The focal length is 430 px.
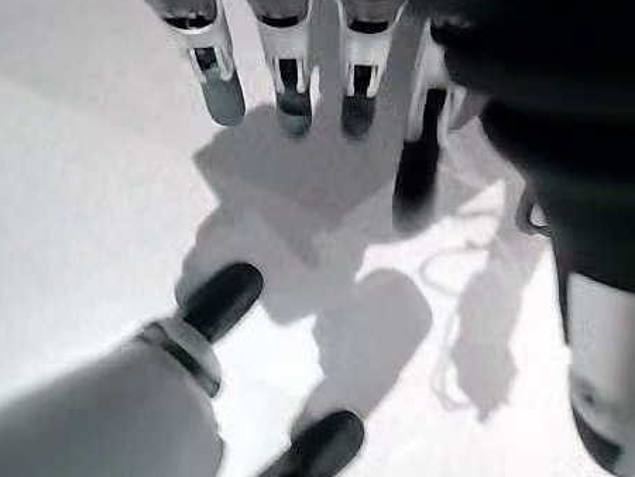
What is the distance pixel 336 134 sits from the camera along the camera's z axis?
727 millimetres

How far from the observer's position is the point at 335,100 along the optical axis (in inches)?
28.96

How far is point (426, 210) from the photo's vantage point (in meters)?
0.743

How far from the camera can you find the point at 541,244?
2.572 ft

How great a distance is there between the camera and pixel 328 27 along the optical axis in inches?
29.55

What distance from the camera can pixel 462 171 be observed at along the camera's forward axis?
76.4 centimetres

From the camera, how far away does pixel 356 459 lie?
657 mm
